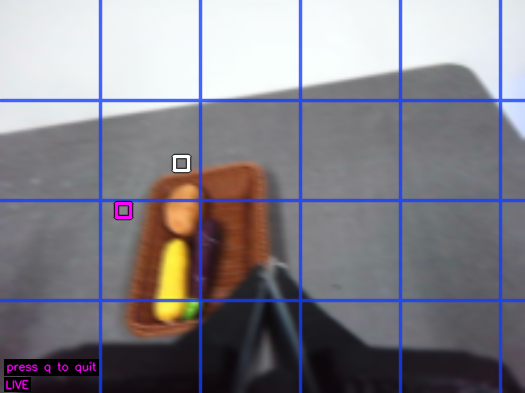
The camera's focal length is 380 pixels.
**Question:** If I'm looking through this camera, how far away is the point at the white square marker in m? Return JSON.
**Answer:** {"estimate_m": 0.768}

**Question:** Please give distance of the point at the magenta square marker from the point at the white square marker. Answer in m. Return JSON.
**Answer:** {"estimate_m": 0.144}

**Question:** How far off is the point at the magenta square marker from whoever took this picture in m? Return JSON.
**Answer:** {"estimate_m": 0.707}

